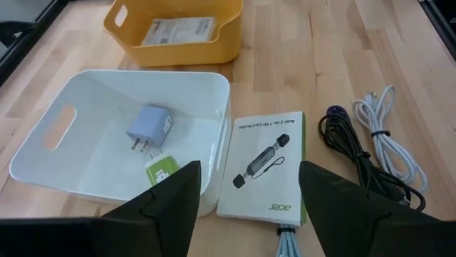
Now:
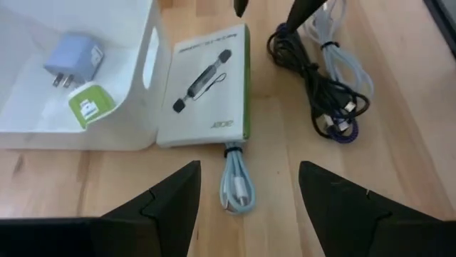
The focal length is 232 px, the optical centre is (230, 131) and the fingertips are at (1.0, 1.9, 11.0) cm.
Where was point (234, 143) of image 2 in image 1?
[289, 225]
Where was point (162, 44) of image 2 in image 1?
[228, 121]
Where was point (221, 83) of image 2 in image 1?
[279, 167]
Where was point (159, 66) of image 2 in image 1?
[225, 142]
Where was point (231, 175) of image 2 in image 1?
[285, 254]
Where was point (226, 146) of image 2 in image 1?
[281, 226]
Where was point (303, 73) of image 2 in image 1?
[355, 160]
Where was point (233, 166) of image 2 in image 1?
[287, 247]
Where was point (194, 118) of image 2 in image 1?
[253, 196]
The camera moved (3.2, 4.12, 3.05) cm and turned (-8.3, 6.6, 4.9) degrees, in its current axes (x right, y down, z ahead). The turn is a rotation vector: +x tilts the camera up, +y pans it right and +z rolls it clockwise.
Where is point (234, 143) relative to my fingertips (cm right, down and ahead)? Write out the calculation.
Match in image 1: (289, 225)
Lens distortion: small
Without the rotation = (289, 225) rotated by (8.3, -6.6, -4.9) degrees = (265, 182)
Disparity in y = 182 - 143 = 39 px
Pixels from centre = 182 - 131 = 51 px
Depth = (focal length × move down - pixels from centre × move ahead) / disparity = (232 × 4.12 - 51 × 3.05) / 39 = (955.84 - 155.55) / 39 = 800.29 / 39 = 20.5 cm
Right of the camera = (x - centre x) × depth / focal length = (234 - 230) × 20.5 / 232 = 0.4 cm
Down from the camera = (y - centre y) × depth / focal length = (143 - 131) × 20.5 / 232 = 1.1 cm
From the fingertips = (right, down, depth) - fingertips = (0.4, 1.1, 20.5) - (1.0, 1.9, 11.0) = (-0.6, -0.8, 9.5) cm
Would the fingertips close on that exact spot? no
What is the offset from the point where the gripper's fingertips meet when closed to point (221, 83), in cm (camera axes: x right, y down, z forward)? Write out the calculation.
Match in image 1: (279, 167)
Lens distortion: small
Without the rotation = (279, 167) rotated by (8.3, -6.6, -4.9) degrees = (253, 130)
Disparity in y = 130 - 83 = 47 px
Pixels from centre = 130 - 131 = -1 px
Depth = (focal length × move down - pixels from centre × move ahead) / disparity = (232 × 4.12 - (-1) × 3.05) / 47 = (955.84 - (-3.05)) / 47 = 958.89 / 47 = 20.4 cm
Right of the camera = (x - centre x) × depth / focal length = (221 - 230) × 20.4 / 232 = -0.8 cm
Down from the camera = (y - centre y) × depth / focal length = (83 - 131) × 20.4 / 232 = -4.2 cm
From the fingertips = (right, down, depth) - fingertips = (-0.8, -4.2, 20.4) - (1.0, 1.9, 11.0) = (-1.8, -6.1, 9.4) cm
Would the fingertips close on that exact spot? no
